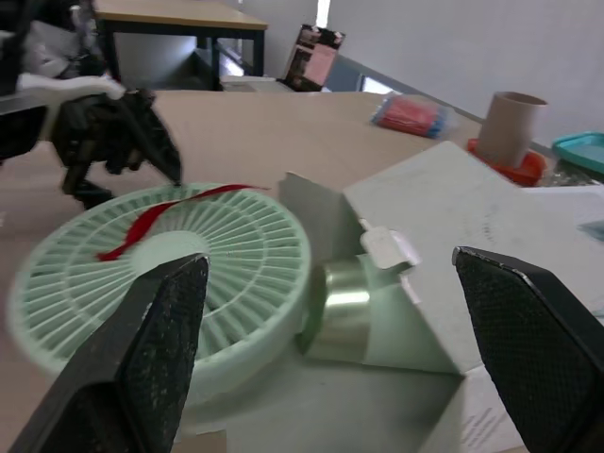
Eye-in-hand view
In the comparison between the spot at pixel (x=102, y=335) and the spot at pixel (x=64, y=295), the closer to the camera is the spot at pixel (x=102, y=335).
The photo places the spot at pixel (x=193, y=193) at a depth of 245 mm.
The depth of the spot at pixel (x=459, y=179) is 238 mm.
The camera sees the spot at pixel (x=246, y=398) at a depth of 213 mm.
